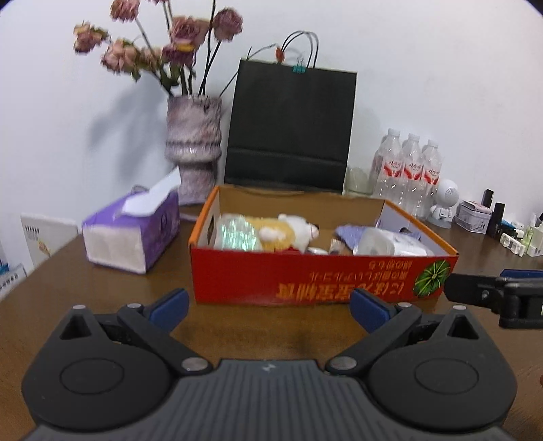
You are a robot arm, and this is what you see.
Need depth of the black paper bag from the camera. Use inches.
About 19.3 inches from the camera.
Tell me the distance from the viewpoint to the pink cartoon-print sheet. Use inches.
There isn't a pink cartoon-print sheet in this view.
